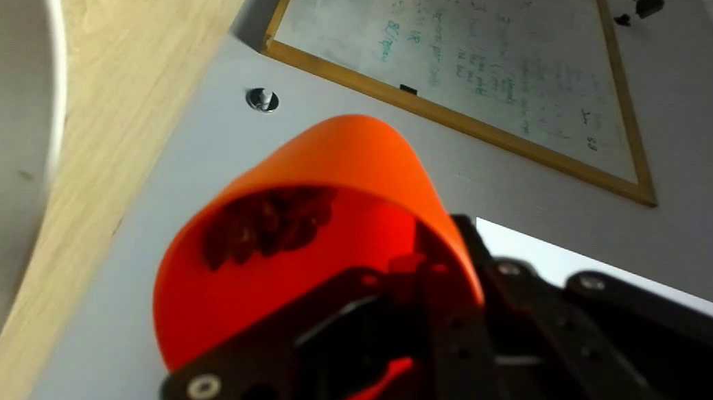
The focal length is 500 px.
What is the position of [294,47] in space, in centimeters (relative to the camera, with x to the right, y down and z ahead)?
(-15.6, -38.4, 126.3)

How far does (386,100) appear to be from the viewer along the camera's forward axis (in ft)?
4.223

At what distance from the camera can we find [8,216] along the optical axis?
10.2 centimetres

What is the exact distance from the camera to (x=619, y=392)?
78 millimetres

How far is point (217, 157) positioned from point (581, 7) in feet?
4.846

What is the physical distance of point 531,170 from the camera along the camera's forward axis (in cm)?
133.7

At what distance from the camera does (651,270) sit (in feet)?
4.277

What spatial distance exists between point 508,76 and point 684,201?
0.623 m

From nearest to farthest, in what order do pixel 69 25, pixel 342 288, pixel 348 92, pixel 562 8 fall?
pixel 342 288 < pixel 69 25 < pixel 348 92 < pixel 562 8

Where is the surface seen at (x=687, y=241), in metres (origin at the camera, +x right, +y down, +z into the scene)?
(0.905, 0.114, 1.405)

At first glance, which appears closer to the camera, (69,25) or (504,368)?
(504,368)

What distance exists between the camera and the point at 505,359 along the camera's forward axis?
100mm

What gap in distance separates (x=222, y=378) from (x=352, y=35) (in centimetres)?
135.6

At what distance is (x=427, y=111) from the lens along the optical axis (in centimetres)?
130.7

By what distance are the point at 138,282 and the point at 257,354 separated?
0.865 metres

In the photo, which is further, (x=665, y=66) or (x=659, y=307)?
(x=665, y=66)

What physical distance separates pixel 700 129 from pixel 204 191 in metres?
1.618

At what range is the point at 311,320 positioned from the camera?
104mm

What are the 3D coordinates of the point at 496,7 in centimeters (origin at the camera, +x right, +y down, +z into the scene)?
(45.4, -62.7, 165.6)

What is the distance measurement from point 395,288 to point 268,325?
3.5cm

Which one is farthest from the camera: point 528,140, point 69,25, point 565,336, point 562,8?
point 562,8

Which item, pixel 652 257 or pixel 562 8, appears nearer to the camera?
pixel 652 257

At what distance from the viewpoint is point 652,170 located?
1.508 meters
